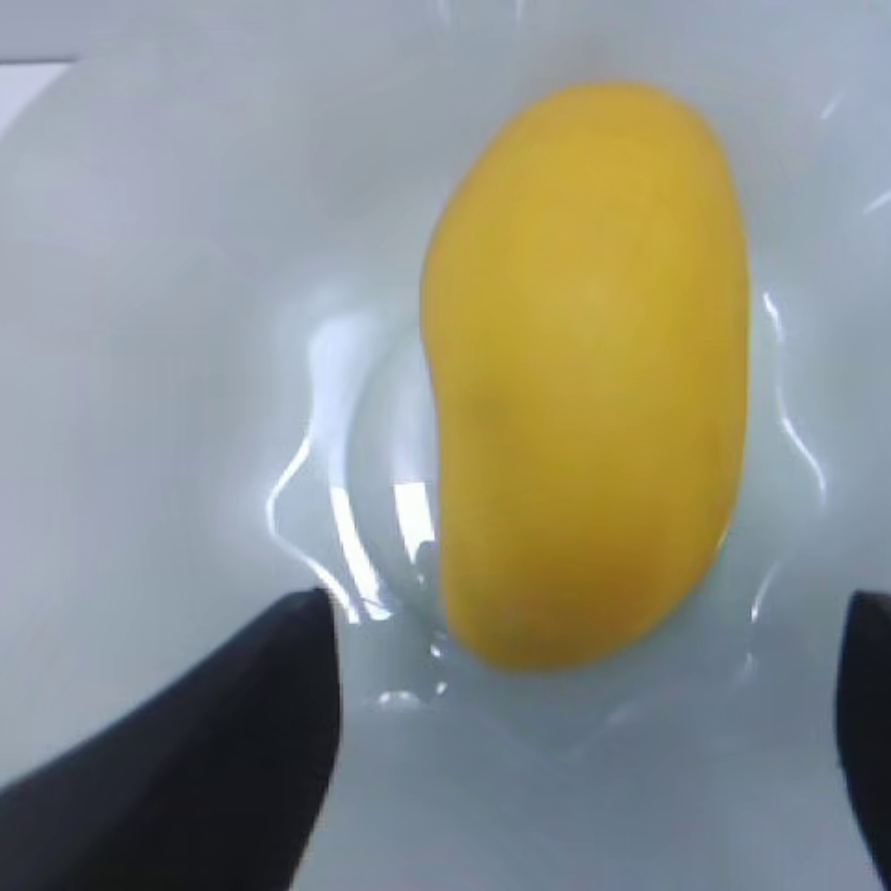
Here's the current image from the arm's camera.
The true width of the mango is 2.3 inches.
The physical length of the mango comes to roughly 4.2 inches.
